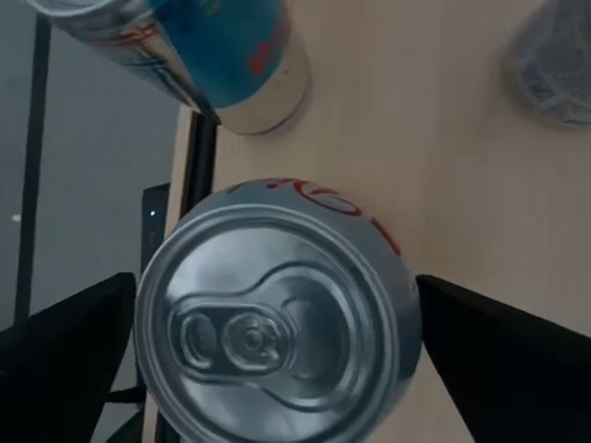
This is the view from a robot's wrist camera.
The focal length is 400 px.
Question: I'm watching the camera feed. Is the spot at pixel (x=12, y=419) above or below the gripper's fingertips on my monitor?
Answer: Below

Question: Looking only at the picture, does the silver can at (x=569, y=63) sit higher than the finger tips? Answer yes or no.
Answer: Yes

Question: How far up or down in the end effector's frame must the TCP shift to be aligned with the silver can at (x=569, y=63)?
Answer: Up: 6.1 centimeters

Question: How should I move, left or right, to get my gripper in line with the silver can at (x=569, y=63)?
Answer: Right

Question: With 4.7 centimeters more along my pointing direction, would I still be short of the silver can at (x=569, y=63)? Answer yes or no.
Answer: No

